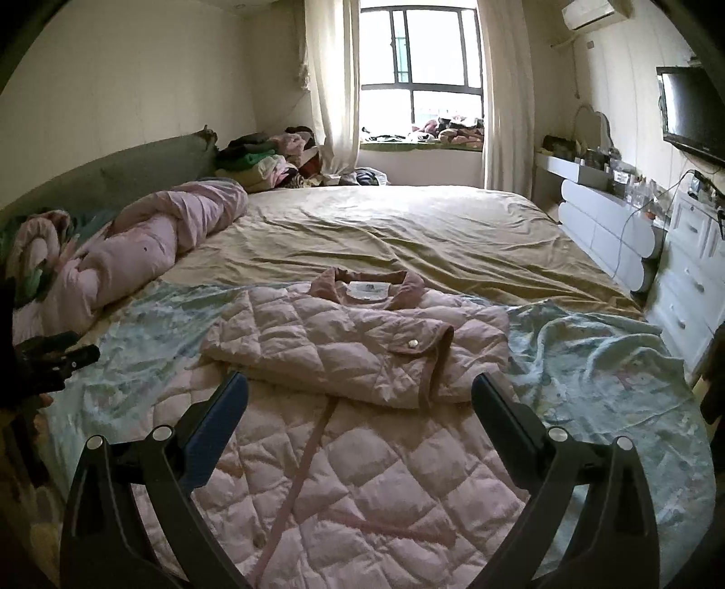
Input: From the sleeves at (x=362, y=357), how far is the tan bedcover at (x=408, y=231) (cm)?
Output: 63.0 centimetres
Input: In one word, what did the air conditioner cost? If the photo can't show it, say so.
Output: Unknown
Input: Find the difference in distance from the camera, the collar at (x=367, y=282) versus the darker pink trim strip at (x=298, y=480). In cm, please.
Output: 35.4 centimetres
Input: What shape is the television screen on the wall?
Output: Rectangular
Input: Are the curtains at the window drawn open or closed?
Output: Drawn open
